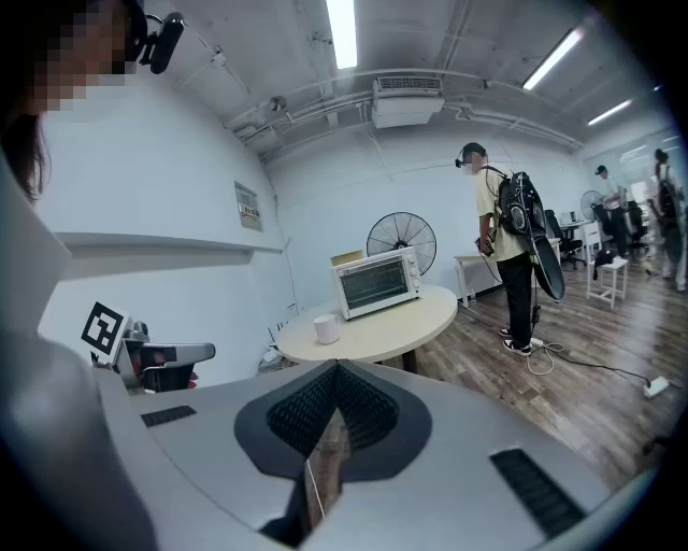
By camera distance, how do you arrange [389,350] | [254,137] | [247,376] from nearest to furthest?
[389,350] → [247,376] → [254,137]

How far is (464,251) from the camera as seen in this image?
2.01 m

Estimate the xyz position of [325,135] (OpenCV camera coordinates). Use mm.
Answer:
(-267, -2247, 2047)

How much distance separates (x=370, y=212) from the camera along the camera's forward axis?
2.12 m

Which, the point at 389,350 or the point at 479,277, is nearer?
the point at 389,350

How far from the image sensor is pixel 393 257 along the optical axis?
75.5 centimetres

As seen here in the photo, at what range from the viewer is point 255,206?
5.756 feet

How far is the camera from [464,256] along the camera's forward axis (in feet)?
5.44

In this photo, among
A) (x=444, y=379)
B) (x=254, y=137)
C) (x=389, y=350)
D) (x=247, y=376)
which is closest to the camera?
(x=389, y=350)

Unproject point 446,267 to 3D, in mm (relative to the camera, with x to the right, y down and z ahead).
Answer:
(1476, -162, 2068)

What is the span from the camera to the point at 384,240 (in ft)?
5.67

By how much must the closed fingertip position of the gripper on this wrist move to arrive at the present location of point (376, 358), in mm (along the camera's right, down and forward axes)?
(103, 169, 314)

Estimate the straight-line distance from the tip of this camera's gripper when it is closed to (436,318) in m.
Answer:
0.55

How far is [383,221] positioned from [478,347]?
5.176 ft

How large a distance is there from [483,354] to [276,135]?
341.3 cm

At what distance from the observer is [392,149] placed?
2.01 metres

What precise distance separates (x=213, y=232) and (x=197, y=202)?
26.8cm

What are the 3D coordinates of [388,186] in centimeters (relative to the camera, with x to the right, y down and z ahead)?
(65.3, -130.1, 206.9)

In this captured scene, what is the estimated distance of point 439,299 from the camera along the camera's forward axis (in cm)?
68.4

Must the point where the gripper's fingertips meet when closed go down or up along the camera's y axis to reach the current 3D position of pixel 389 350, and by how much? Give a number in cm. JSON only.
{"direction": "down", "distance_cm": 14.8}

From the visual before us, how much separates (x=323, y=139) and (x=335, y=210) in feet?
4.10

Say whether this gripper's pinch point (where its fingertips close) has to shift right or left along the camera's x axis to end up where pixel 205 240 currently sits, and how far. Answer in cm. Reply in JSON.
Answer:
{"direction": "left", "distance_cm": 99.9}

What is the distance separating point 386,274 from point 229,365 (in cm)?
130.5

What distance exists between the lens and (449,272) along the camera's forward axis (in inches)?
81.50

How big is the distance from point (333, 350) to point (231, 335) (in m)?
1.10

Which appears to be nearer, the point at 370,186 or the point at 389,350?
the point at 389,350

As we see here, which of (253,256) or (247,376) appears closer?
(247,376)
